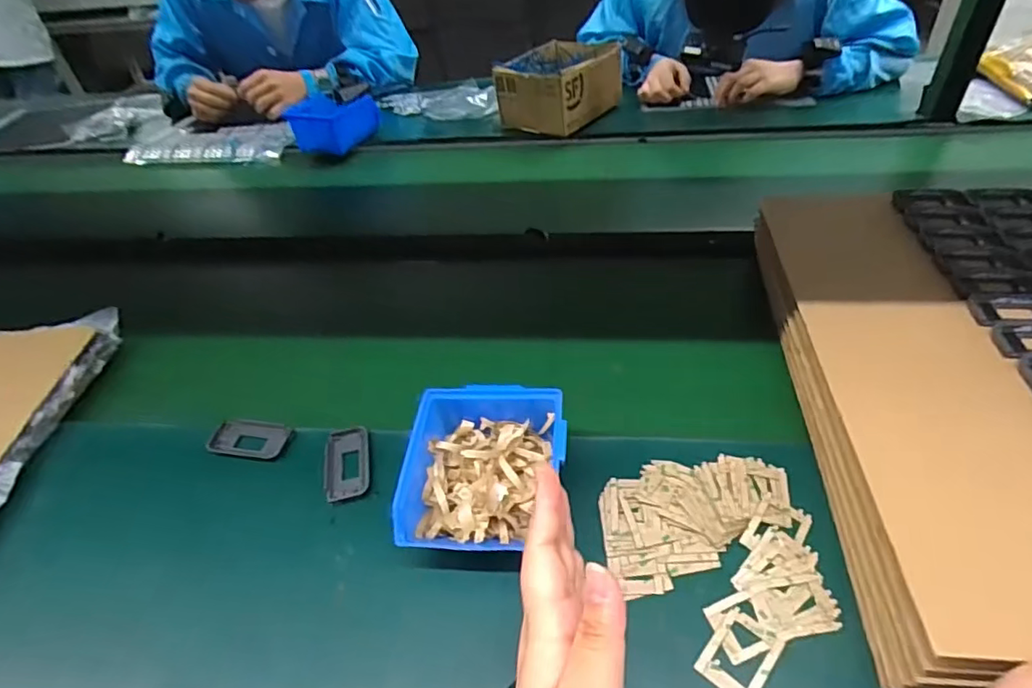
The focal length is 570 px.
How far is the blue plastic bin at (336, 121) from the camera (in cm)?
101.9
